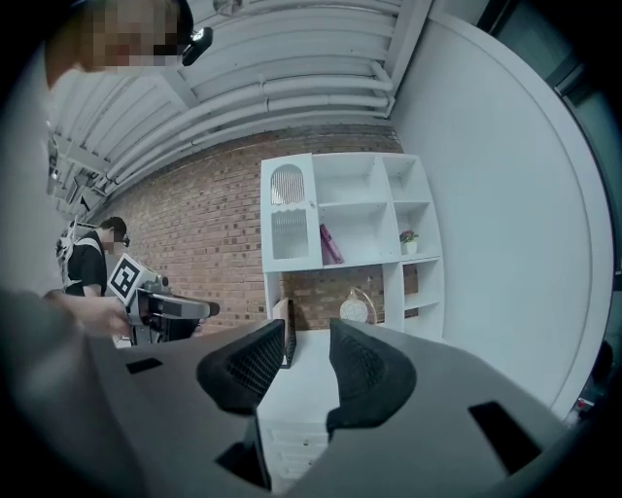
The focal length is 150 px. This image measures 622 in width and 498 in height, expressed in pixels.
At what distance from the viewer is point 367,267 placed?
3.285ft

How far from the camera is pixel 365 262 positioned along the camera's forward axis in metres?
0.703

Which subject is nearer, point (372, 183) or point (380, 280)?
point (372, 183)

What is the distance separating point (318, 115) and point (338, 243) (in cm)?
116.4

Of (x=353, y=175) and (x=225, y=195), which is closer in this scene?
(x=353, y=175)

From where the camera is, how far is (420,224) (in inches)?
31.87

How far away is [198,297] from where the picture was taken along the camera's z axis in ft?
3.427

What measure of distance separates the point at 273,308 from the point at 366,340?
2.225ft

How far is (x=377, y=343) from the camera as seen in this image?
65 mm

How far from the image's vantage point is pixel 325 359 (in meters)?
0.689

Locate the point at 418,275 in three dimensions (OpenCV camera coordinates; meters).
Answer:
(0.761, 0.200, 0.864)

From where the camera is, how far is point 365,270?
3.281 feet

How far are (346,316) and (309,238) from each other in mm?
406

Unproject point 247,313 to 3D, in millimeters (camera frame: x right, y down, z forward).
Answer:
(-465, 510, 1012)

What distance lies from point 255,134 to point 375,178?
49.56 inches

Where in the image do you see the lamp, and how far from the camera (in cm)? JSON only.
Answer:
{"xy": [358, 309], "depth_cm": 60.7}

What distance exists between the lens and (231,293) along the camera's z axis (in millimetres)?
1037

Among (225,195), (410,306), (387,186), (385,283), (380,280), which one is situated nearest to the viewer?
(410,306)
